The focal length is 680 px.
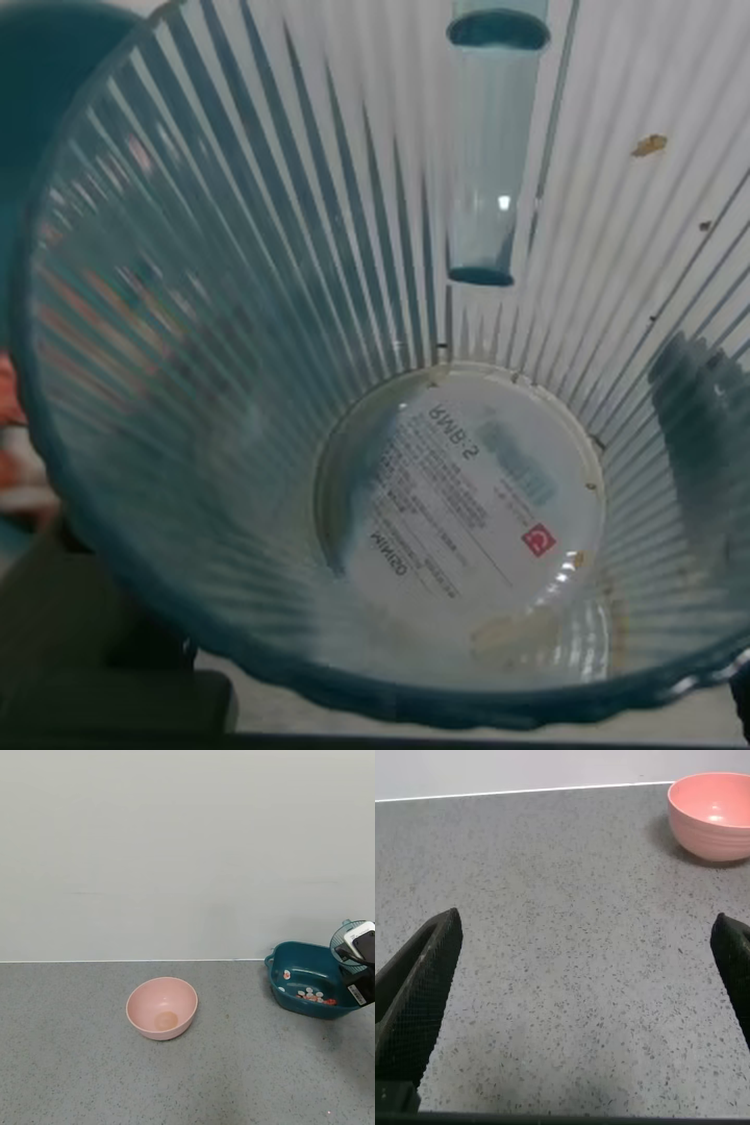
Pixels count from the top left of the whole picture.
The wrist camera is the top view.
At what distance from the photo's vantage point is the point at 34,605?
0.072 m

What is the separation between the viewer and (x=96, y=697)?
64 mm

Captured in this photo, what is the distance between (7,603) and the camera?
0.072 metres

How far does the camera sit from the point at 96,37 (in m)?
0.269

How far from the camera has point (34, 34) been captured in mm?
250

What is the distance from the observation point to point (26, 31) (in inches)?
9.70

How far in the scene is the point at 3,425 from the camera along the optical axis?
0.830 ft

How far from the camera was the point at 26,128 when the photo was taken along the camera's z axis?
270 mm

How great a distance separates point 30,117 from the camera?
0.269m
